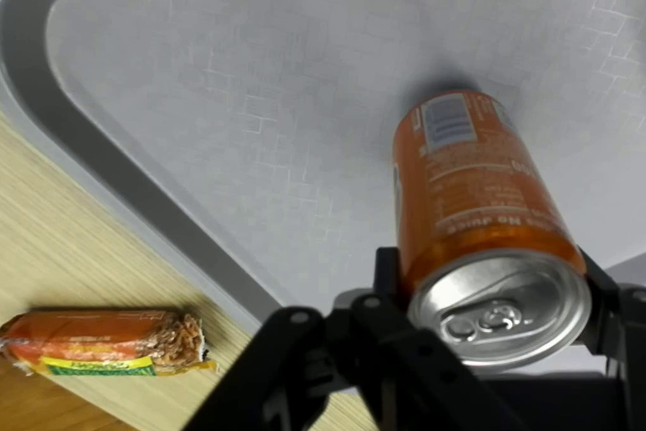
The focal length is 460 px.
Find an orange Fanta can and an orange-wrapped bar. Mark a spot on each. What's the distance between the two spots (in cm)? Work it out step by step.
Orange Fanta can: at (477, 170), depth ≈ 14.1 cm
Orange-wrapped bar: at (105, 342), depth ≈ 27.9 cm
Difference in the image plane ≈ 21.6 cm
Depth difference = 27.9 - 14.1 = 13.8 cm
Distance = sqrt(difference in the image plane^2 + depth difference^2) = sqrt(21.6^2 + 13.8^2) = 25.6 cm
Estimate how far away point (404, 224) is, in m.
0.15
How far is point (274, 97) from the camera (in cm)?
21.7
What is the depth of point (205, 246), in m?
0.26
